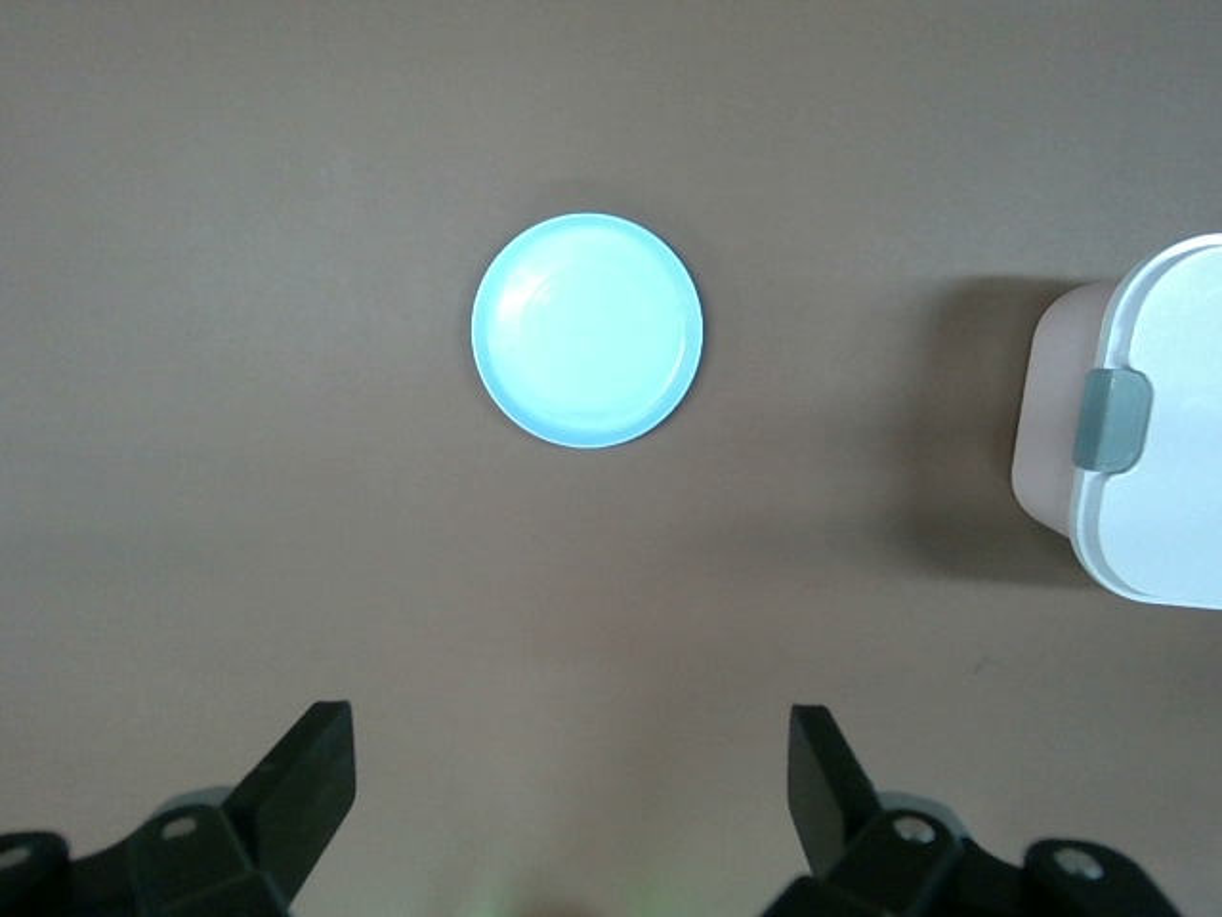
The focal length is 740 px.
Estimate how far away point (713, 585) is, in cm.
64.6
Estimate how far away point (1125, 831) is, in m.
0.682
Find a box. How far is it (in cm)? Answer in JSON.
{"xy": [1148, 430], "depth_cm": 46.4}
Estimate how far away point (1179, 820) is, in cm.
68.0
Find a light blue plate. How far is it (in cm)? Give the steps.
Location: (587, 329)
Edge pixels: (587, 213), (587, 447)
Size in the image = 447 - 213 = 234 px
Real size ~ 18.7 cm
Distance from the camera = focal length * real size / size in the image = 740 * 18.7 / 234 = 59.1 cm
